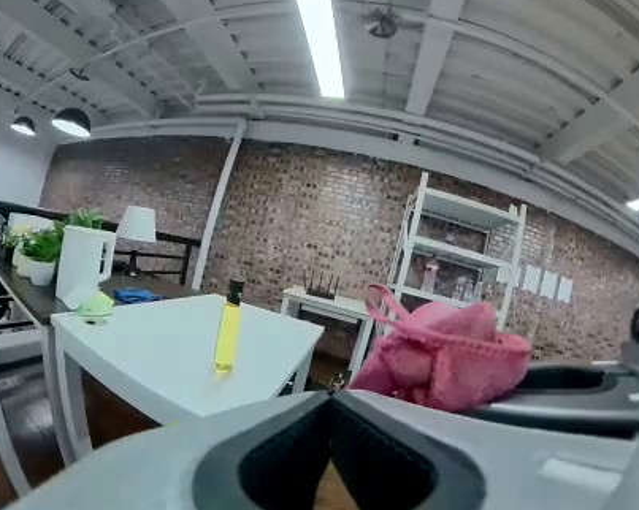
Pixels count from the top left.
proximity winner the spot at (140, 102) vs the spot at (213, 403) ... The spot at (213, 403).
closest between the spot at (124, 379) and the spot at (141, 91) ... The spot at (124, 379).
the spot at (398, 238) z distance from camera ... 244 cm.
the spot at (343, 102)/the spot at (390, 157) closer to camera ... The spot at (343, 102).
Distance (the spot at (213, 403), the spot at (343, 102)) ... 251 cm.
Distance (the spot at (398, 238), the spot at (124, 379)) ... 245 cm.
